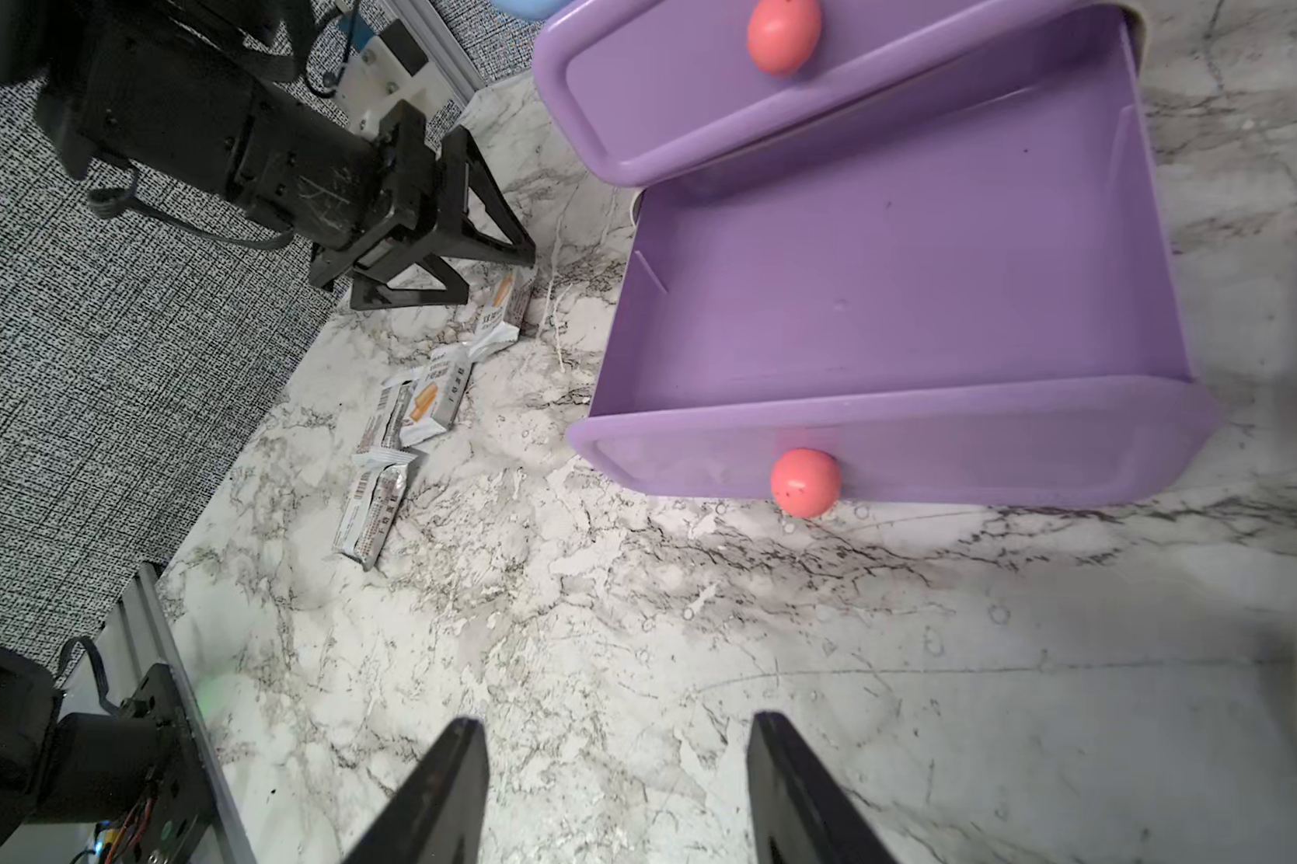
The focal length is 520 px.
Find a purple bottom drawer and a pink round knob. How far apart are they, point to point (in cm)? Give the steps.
Purple bottom drawer: at (901, 299), depth ~ 23.2 cm
Pink round knob: at (807, 474), depth ~ 18.0 cm
Gap in the image plane ~ 9.3 cm
Depth gap = 23.2 - 18.0 = 5.2 cm
Total distance = sqrt(gap in the image plane**2 + depth gap**2) = sqrt(9.3**2 + 5.2**2) = 10.7 cm
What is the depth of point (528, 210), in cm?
51.3
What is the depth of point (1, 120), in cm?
48.5
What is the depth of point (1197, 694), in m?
0.144
